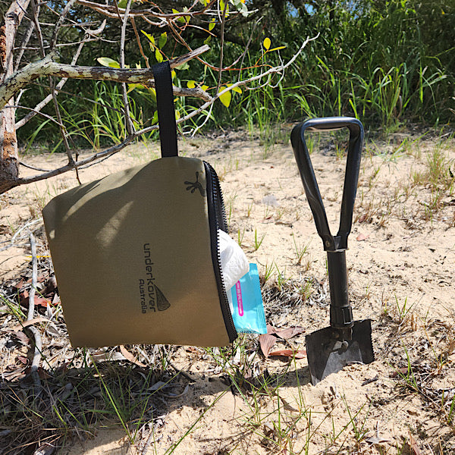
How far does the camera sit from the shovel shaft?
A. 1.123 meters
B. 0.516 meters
A
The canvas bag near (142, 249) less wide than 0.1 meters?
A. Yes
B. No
B
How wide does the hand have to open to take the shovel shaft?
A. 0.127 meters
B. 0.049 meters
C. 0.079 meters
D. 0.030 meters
D
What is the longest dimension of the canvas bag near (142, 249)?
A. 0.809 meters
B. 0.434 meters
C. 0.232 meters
B
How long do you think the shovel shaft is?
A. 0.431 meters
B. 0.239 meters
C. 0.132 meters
C
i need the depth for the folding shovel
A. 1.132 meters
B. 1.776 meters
A
